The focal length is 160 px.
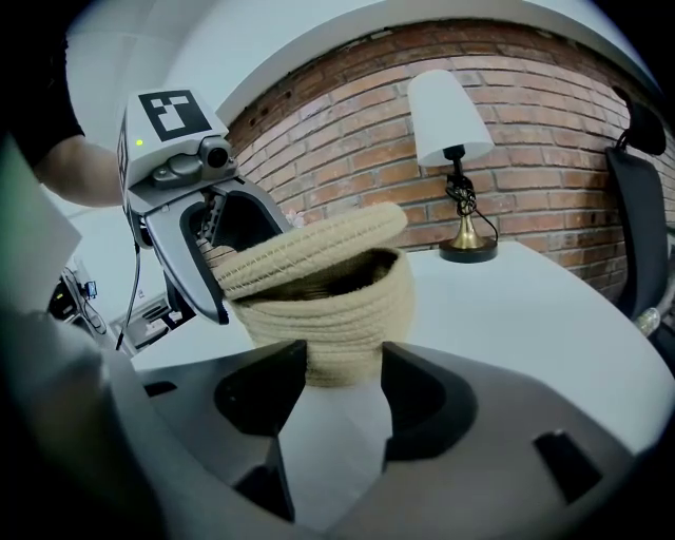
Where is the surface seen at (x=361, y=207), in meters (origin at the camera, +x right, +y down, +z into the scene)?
(0.064, -0.178, 0.454)

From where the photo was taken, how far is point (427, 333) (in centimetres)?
15.4

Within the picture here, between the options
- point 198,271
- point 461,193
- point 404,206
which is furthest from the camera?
point 404,206

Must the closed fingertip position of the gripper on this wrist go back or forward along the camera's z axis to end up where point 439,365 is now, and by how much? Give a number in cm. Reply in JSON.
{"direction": "back", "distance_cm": 4.9}

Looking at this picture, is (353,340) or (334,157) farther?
(334,157)

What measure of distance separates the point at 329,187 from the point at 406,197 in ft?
0.764

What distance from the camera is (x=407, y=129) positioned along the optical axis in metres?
0.322

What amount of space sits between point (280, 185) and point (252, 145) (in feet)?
0.809

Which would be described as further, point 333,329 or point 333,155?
point 333,155

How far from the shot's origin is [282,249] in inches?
2.93

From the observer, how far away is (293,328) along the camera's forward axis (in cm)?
10.2

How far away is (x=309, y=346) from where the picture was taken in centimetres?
10.4

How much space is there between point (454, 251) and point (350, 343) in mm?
311

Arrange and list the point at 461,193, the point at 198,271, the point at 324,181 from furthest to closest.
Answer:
1. the point at 324,181
2. the point at 461,193
3. the point at 198,271

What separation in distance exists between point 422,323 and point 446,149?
0.321 metres

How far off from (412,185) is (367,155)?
0.494 ft

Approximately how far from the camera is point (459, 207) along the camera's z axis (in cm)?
28.3

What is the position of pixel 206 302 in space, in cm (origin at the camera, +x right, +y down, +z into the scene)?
(-8.3, 2.2, 8.1)

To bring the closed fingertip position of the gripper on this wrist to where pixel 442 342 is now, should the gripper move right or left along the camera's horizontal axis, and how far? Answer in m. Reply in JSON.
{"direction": "right", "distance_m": 0.110}

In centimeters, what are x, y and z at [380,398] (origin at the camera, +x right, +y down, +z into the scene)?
(3.1, 10.1, 10.1)

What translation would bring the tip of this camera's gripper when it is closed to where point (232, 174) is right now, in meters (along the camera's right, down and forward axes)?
(-0.100, -0.146, 0.023)

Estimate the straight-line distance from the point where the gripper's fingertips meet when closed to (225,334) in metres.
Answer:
0.247

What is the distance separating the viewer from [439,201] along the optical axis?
0.363m

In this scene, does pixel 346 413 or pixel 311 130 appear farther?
pixel 311 130

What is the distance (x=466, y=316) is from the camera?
0.503ft

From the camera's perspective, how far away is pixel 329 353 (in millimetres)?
103
